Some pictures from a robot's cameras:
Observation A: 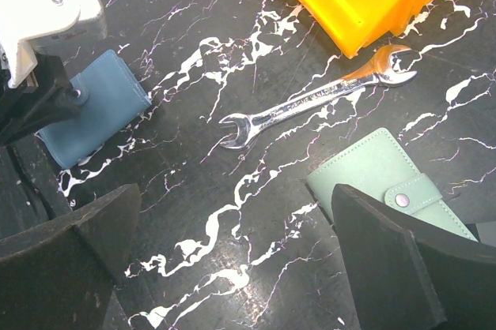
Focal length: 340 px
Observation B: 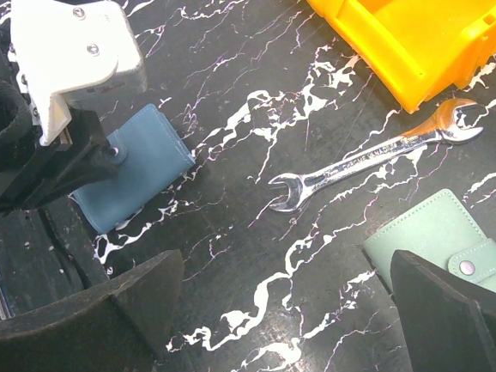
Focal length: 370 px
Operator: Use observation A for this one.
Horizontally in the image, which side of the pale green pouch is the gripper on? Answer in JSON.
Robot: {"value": "left"}
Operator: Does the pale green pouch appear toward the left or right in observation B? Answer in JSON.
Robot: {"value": "right"}
